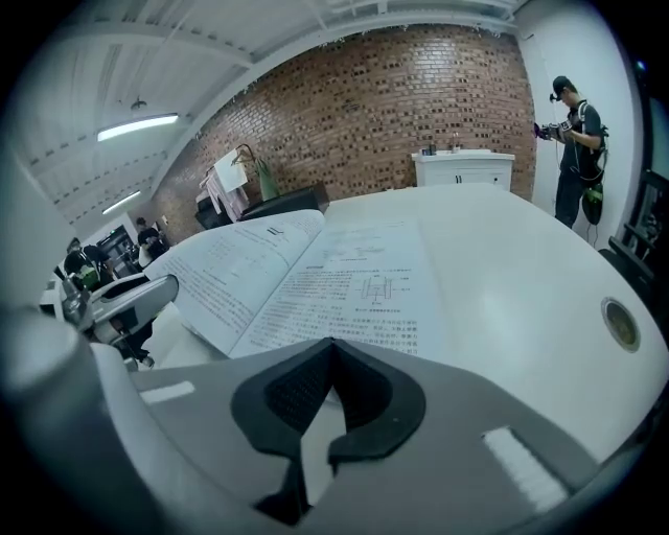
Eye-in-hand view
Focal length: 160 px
**Quick one: the point at column 439, row 137 or the point at column 234, row 195, which is farther out from the camera?**
the point at column 234, row 195

**From the camera, how far is the point at column 418, row 180?**
approx. 161 cm

**From the point at column 418, row 180, how far is the point at column 463, row 218?**
approx. 183 cm

